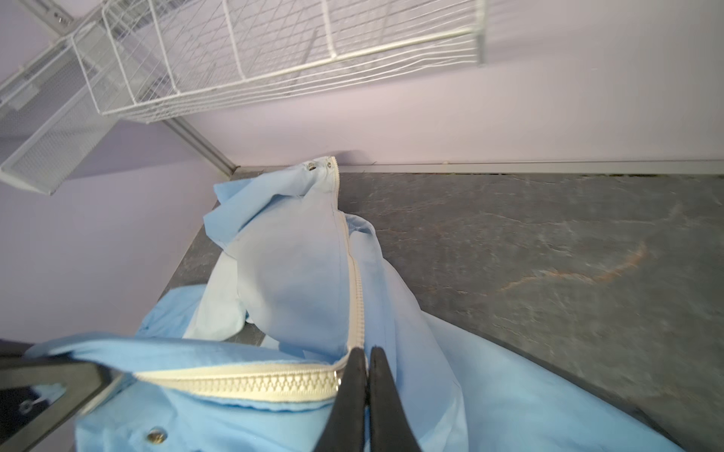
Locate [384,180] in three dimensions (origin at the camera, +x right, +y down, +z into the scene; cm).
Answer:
(3.9, -7.2, 52.4)

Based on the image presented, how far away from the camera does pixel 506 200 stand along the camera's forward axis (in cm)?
40.8

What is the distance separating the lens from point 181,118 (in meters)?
0.673

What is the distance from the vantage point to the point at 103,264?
1.918 feet

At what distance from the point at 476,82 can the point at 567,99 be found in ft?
0.374

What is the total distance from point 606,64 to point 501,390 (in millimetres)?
356

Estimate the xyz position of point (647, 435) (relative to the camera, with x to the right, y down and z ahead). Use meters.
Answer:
(0.262, 0.190, 0.235)

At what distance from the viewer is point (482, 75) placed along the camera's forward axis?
340mm

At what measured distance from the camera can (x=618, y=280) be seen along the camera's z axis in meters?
0.309

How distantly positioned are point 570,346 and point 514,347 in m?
0.058

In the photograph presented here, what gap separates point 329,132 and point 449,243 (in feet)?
1.059

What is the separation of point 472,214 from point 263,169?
0.571 meters

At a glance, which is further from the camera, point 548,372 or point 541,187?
point 541,187

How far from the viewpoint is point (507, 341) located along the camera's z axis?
32.1cm

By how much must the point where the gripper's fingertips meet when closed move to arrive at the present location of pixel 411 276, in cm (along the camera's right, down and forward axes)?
(7.6, 3.7, 31.3)

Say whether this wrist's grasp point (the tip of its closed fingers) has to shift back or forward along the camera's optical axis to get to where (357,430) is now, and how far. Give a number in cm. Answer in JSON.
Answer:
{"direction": "back", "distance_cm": 3.5}

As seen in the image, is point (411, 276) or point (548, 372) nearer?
point (548, 372)

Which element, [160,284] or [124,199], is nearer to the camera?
[124,199]

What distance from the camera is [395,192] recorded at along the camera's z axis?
0.499m

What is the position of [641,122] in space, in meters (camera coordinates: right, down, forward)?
(0.347, -0.112, 0.318)

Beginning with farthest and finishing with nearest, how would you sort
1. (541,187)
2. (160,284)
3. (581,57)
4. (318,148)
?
(160,284) > (318,148) > (541,187) > (581,57)

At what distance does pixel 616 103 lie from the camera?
31.0 centimetres

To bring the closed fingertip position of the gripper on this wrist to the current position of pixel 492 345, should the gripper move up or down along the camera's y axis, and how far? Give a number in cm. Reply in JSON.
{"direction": "down", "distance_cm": 9.0}

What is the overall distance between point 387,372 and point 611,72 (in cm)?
39.8

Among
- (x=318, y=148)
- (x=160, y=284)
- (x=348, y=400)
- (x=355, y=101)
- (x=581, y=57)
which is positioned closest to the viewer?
(x=348, y=400)

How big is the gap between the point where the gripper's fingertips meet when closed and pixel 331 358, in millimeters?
76

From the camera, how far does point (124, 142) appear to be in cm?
59.4
